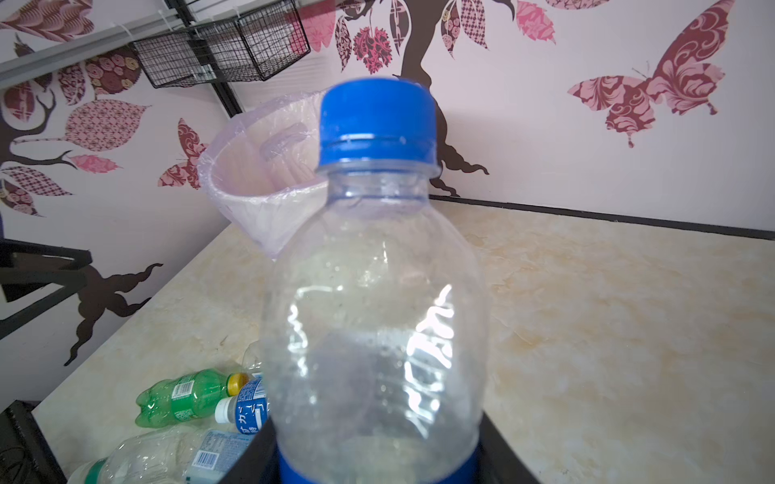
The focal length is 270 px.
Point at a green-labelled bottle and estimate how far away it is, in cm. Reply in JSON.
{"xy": [184, 399], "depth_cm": 39.0}
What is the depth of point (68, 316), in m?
0.582
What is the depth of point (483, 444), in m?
0.062
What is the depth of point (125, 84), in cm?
60.3
